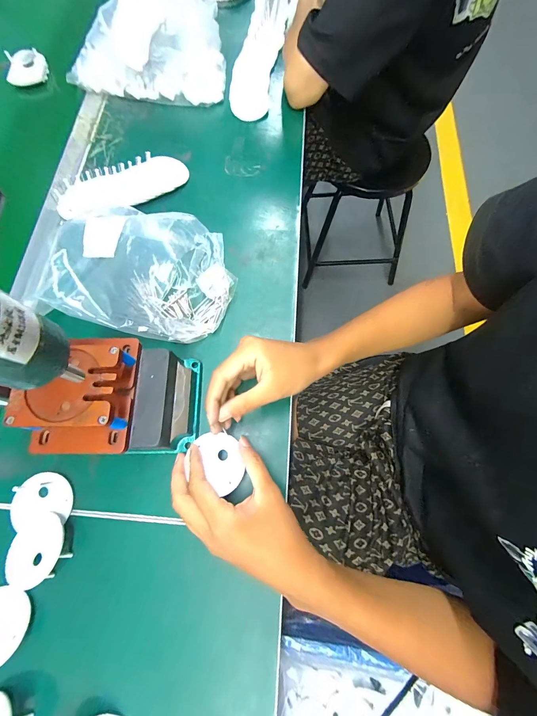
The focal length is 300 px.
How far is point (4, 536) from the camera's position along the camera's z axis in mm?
308

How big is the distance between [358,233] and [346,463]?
1215 millimetres

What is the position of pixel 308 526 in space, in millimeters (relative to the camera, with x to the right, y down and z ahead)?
(54, 229, 409)

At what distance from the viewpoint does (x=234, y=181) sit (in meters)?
0.465

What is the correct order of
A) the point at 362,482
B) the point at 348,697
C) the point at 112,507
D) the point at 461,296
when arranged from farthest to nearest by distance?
the point at 348,697 > the point at 362,482 > the point at 461,296 > the point at 112,507

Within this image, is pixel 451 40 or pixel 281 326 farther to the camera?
pixel 451 40

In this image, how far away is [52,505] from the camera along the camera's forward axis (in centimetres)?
31.8

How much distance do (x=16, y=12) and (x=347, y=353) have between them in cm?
142.2

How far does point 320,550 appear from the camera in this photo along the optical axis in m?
0.398

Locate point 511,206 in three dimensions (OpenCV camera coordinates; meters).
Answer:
(0.239, -0.149, 0.297)

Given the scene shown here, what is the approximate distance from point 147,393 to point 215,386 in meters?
0.074

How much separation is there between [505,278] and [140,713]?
0.509 m

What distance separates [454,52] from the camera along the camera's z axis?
1.780ft

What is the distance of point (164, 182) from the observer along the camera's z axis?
44.9 cm

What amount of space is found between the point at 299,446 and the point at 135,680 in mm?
303

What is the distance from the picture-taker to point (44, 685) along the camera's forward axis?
273 mm

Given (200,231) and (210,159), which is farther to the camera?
(210,159)

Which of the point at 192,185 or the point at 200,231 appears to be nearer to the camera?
the point at 200,231

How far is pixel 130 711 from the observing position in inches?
10.50

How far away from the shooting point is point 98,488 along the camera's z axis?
331 mm

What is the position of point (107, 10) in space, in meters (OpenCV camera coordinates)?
(-0.255, -0.550, 0.477)

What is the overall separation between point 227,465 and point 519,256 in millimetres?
335

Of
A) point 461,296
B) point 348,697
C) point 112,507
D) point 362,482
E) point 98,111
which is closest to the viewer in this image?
point 112,507
